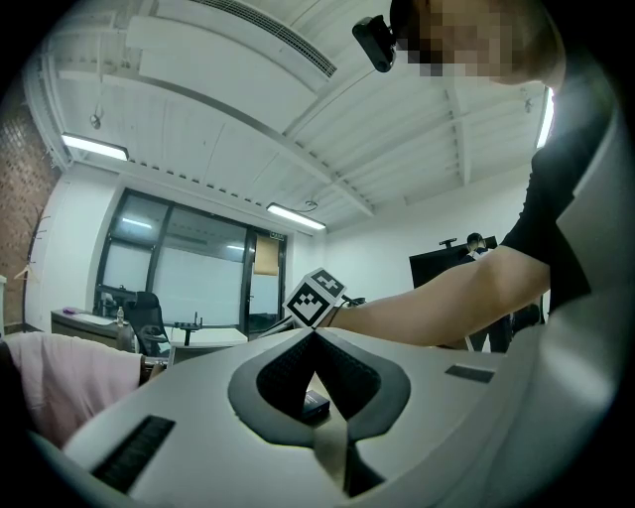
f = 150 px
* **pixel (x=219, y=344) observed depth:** 5.3 ft
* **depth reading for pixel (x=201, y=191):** 7.1 ft
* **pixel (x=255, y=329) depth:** 9.3 ft
